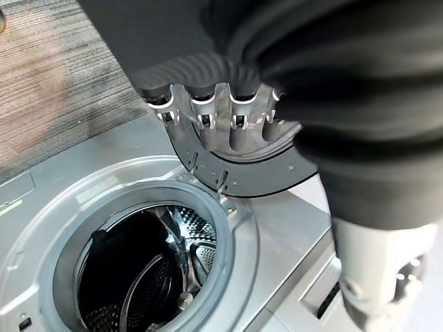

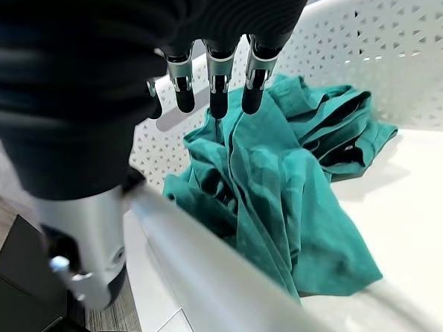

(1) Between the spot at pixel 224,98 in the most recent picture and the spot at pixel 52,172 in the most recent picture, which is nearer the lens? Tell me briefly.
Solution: Pretty sure it's the spot at pixel 52,172 in the most recent picture.
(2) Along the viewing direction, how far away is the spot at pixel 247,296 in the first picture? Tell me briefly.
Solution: About 312 mm from the camera.
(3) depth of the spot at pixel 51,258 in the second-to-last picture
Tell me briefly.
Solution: I'd say 375 mm.
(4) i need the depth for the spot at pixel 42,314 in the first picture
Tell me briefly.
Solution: It's 322 mm away.
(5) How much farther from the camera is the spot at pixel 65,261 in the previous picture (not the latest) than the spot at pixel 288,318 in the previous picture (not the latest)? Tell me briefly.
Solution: It's 91 mm farther away.
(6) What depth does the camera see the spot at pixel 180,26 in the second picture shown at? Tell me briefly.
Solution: 73 mm or so.
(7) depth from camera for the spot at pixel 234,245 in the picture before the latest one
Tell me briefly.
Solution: 362 mm.
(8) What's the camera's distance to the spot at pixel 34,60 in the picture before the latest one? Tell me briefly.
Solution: Estimated at 423 mm.
